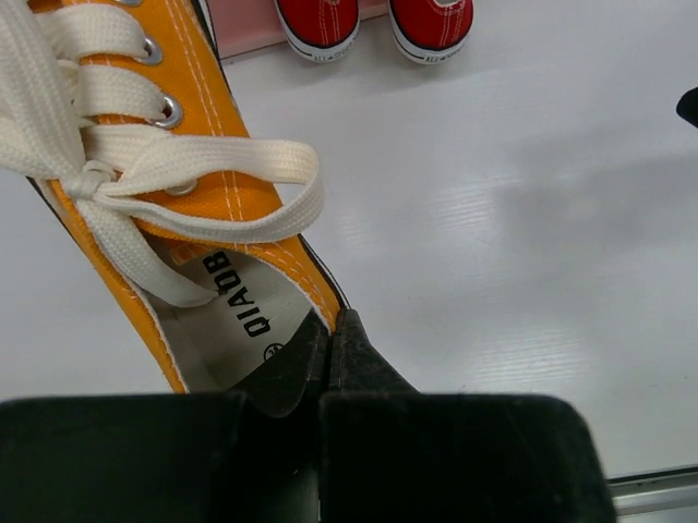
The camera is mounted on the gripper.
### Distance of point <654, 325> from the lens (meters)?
0.379 m

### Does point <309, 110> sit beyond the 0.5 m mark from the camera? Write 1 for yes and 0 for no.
0

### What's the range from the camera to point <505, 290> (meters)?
0.386 m

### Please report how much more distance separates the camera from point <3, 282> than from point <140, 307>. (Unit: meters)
0.281 m

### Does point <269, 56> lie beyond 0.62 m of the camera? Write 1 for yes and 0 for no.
0

